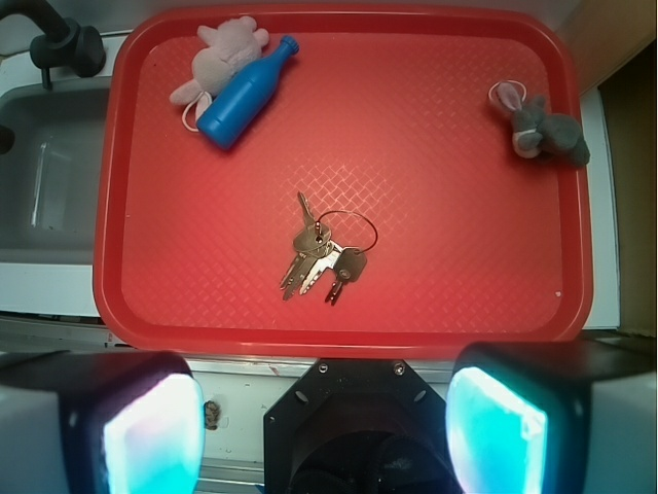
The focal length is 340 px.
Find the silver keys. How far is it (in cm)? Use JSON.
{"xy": [324, 258], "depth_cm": 29.2}
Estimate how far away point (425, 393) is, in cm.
26.9
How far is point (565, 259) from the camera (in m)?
0.283
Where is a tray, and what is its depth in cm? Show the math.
Position in the image: (155, 308)
Opposite edges: (101, 179), (585, 184)
Span in pixels = √((585 - 101)² + (184 - 179)²) = 484 px
Real span ≈ 42.8 cm
Distance from the camera = focal length · real span / span in pixels = 340 · 42.8 / 484 = 30.1 cm
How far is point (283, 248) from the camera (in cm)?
29.3
